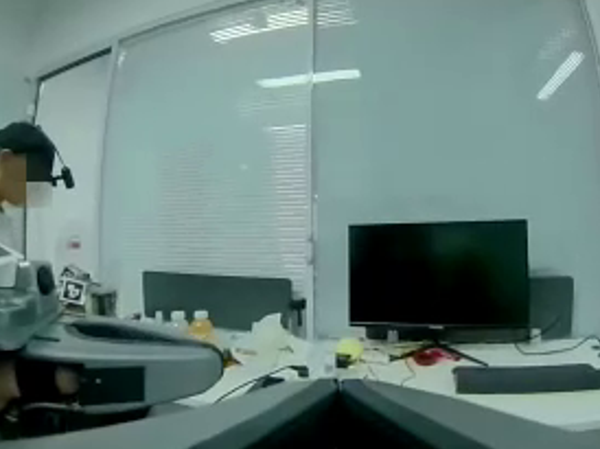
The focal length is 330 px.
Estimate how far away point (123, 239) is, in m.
1.606
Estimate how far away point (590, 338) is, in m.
1.101
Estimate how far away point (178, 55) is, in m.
1.557
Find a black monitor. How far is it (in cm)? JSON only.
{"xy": [412, 274], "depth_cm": 111.9}
